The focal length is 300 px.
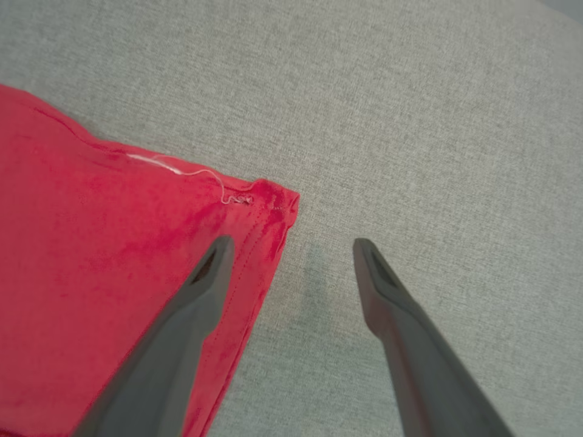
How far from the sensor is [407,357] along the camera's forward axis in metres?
0.067

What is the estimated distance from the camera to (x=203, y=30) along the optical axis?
0.164m

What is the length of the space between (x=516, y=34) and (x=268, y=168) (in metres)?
0.199

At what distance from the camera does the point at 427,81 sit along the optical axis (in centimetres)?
18.4

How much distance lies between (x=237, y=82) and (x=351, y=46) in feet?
0.240

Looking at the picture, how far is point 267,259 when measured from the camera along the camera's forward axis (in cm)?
15.8

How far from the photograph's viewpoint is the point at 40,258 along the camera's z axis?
0.455ft

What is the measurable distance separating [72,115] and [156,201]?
65 mm

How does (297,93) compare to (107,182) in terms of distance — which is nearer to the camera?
(107,182)

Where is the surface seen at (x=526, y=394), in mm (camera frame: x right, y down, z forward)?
(143, 107, 181)

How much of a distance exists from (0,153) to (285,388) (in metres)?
0.188

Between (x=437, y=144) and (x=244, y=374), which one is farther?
(x=437, y=144)

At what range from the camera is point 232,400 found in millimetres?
155

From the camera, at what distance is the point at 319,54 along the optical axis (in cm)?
17.4

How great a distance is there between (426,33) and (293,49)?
0.089m

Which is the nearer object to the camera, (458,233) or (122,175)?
(122,175)

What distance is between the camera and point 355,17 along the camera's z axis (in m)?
0.182

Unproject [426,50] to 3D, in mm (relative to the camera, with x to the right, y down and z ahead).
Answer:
(84, -105, 187)

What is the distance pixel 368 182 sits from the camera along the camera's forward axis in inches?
6.73

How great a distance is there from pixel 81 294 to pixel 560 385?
28.3 cm

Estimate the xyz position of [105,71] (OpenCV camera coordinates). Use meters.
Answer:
(-0.099, -0.079, 0.153)
